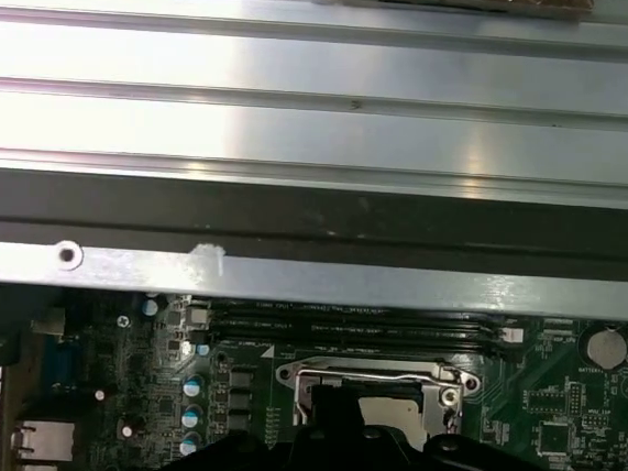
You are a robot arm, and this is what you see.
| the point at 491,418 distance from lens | 220 mm |
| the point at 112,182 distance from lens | 69 mm |
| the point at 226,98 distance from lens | 248 mm |
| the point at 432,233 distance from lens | 71 mm |
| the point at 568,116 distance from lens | 254 mm |
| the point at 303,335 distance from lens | 218 mm |
